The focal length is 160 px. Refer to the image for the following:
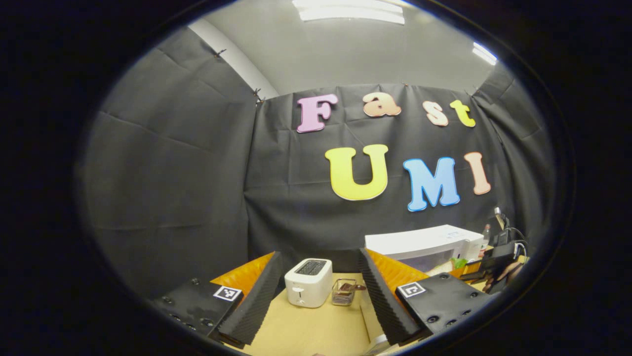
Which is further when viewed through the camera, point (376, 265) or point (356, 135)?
point (356, 135)

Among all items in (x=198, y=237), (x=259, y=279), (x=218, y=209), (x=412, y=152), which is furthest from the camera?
(x=412, y=152)

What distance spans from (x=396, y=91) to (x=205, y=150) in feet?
4.445

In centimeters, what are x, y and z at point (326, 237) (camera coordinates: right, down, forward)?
(4.6, 33.3, 76.1)

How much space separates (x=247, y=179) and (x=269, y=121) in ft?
1.696

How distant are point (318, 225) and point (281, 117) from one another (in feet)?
2.825

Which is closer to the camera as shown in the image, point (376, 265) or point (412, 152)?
point (376, 265)

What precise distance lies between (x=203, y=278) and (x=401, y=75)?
10.762 ft

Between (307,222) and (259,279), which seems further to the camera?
(307,222)

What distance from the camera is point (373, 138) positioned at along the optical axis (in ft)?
2.836

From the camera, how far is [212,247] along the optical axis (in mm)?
565

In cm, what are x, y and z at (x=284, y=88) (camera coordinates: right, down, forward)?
(-58.8, -185.6, 233.4)

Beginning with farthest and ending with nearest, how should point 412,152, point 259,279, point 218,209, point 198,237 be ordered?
point 412,152, point 218,209, point 198,237, point 259,279

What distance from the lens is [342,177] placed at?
825 mm

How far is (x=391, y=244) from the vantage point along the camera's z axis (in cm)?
48.1

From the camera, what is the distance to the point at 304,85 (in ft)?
7.411

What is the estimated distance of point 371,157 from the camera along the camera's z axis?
825mm

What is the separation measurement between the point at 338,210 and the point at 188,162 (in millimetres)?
789

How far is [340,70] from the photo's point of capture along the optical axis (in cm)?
188.7

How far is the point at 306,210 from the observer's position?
80.9 centimetres

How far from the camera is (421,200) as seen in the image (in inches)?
27.97

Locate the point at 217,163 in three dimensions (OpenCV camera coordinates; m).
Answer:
(-0.531, -0.099, 0.713)

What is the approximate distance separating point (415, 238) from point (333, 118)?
91.1cm
